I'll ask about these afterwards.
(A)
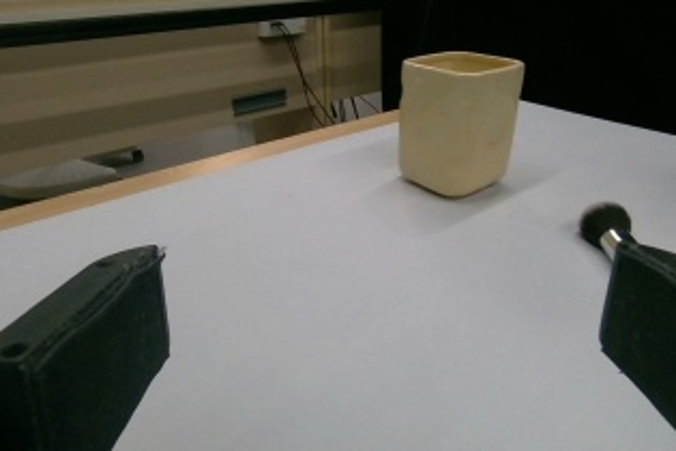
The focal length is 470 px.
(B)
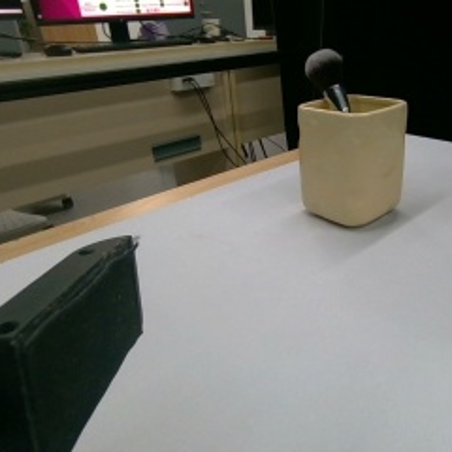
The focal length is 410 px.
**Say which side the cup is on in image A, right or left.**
right

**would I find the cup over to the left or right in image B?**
right

